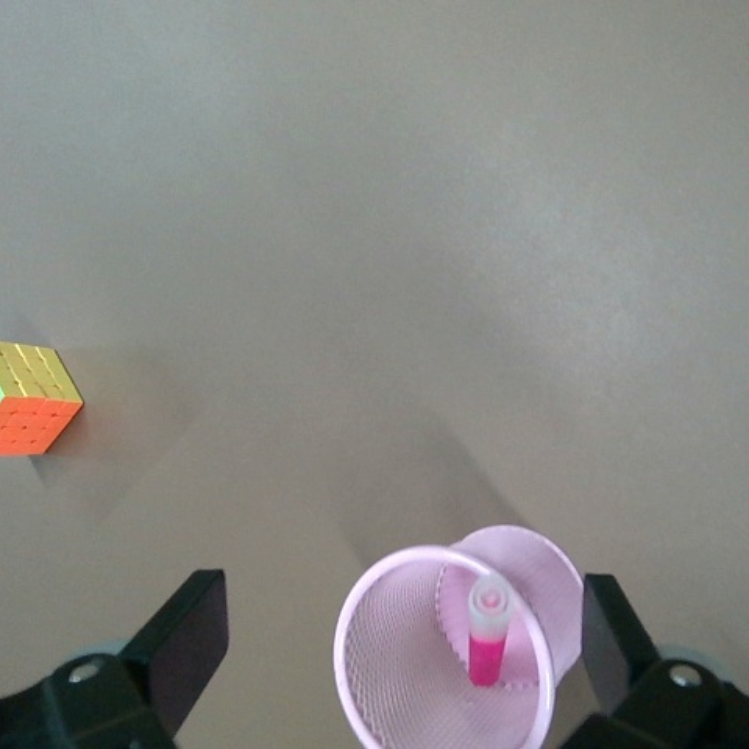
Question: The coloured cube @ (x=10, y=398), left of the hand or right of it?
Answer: It's left for the coloured cube @ (x=10, y=398).

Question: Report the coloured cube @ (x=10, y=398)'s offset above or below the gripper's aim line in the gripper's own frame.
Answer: The gripper should go 2.9 centimetres up.

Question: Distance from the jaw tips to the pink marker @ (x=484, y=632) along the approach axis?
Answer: About 5.4 centimetres.

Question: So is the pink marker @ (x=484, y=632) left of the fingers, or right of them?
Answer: Pretty sure it's right.

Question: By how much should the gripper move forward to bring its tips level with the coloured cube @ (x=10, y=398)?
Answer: The coloured cube @ (x=10, y=398): 24.2 centimetres.

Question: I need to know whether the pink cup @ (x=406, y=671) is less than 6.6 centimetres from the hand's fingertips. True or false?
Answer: False

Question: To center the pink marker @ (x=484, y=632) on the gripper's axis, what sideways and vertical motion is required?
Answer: Move the gripper 2.5 centimetres right and 3.5 centimetres down.

